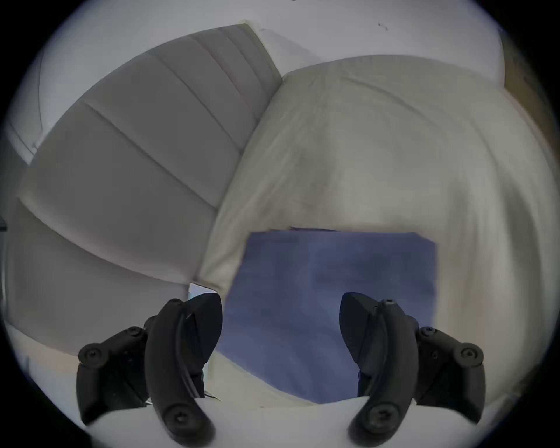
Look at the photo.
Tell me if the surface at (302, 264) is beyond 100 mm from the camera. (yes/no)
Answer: Yes
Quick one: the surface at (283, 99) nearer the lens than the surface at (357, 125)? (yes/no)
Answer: No
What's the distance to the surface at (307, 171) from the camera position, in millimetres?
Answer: 274 mm
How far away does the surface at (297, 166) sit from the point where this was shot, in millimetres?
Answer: 288 mm
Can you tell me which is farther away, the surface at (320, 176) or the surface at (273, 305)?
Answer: The surface at (320, 176)
